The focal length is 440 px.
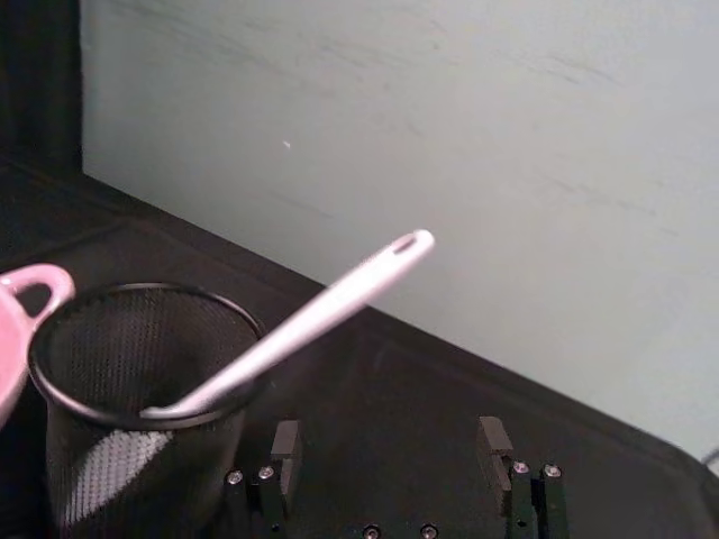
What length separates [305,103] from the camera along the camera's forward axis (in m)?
0.705

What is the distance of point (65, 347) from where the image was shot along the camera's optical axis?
0.590 ft

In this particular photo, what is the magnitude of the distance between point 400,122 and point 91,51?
579mm

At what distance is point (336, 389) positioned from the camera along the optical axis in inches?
13.33

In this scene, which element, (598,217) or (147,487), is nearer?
(147,487)

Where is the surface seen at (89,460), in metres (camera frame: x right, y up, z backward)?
(-0.098, -0.069, -0.159)

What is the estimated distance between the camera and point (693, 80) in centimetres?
54.8

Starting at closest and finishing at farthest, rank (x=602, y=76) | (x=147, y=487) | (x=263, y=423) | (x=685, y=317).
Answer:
(x=147, y=487)
(x=263, y=423)
(x=602, y=76)
(x=685, y=317)

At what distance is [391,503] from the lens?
273 mm

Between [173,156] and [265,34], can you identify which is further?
[173,156]

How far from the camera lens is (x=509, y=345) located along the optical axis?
76.3 centimetres

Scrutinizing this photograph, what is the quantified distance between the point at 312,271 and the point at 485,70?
17.16 inches

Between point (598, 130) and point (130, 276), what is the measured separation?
0.600m

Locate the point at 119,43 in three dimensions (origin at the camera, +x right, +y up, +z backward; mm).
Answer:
(-416, 395, -762)

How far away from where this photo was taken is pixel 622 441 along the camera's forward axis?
0.379m

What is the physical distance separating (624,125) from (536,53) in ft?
0.499

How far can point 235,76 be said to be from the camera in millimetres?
722

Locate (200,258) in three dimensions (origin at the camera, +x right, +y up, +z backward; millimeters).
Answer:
(-150, 11, -419)

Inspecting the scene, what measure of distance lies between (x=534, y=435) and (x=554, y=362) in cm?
43.9

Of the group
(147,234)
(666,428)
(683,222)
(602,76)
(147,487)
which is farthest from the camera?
(666,428)

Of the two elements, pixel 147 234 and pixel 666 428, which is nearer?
pixel 147 234

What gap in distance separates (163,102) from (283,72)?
24.3 cm

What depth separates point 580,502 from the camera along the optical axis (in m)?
0.314
